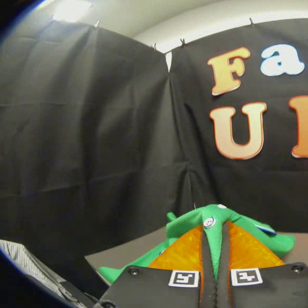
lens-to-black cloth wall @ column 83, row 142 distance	67.0 cm.
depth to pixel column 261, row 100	66.7 cm.
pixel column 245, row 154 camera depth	76.4 cm.
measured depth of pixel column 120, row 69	80.6 cm.
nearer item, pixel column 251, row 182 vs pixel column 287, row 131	Pixel column 287, row 131.
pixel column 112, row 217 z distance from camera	74.2 cm.
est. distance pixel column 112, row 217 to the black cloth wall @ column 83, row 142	39.5 cm.
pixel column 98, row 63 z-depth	70.9 cm.
